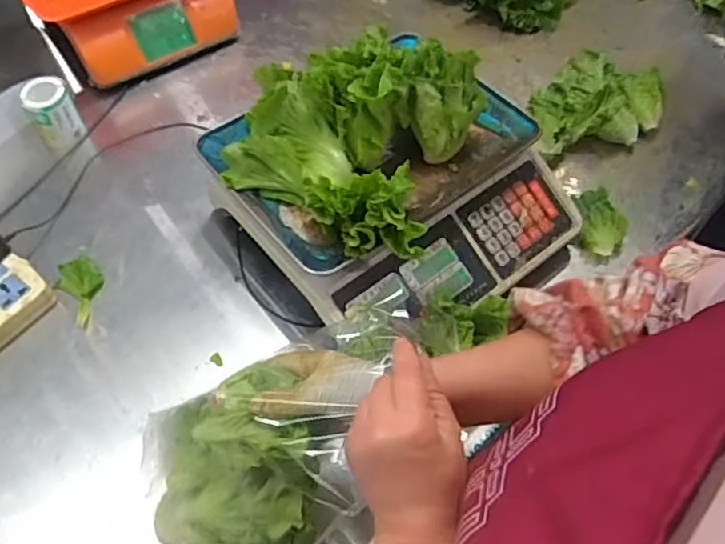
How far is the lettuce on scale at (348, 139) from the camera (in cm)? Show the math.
Edge pixels: (436, 40), (345, 255)
True size ≈ 23.7 cm
Size in pixels = √((436 − 345)² + (255 − 40)²) = 233 px
Focal length ≈ 610 px
Distance = focal length × true size ÷ size in pixels = 610 × 23.7 ÷ 233 = 62.0 cm
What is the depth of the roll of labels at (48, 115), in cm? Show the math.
Edge pixels: (30, 79), (72, 147)
True size ≈ 10.6 cm
Size in pixels = √((72 − 30)² + (147 − 79)²) = 80 px
Distance = focal length × true size ÷ size in pixels = 610 × 10.6 ÷ 80 = 80.8 cm
